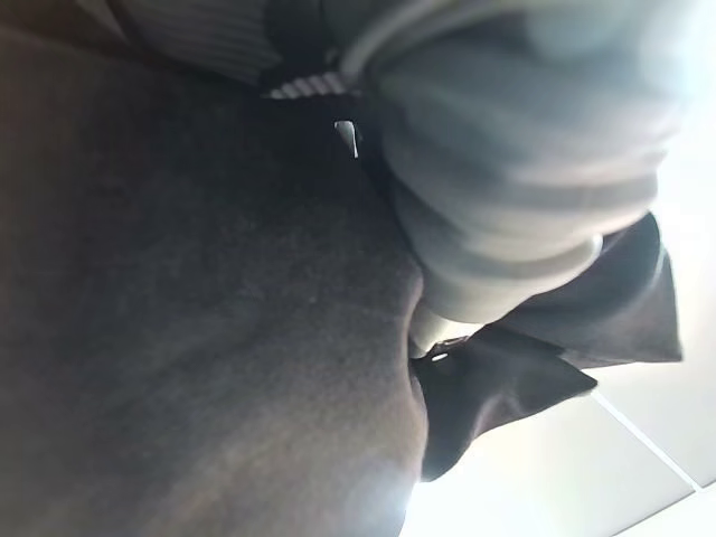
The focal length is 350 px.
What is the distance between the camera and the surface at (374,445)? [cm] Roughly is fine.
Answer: 8 cm.
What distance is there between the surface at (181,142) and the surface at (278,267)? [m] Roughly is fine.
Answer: 0.03 m.
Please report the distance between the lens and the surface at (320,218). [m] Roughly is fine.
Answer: 0.08 m.
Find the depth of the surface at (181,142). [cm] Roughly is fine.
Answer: 7 cm.
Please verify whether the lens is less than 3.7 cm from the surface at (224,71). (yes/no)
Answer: No.
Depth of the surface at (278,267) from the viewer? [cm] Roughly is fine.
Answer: 7 cm.
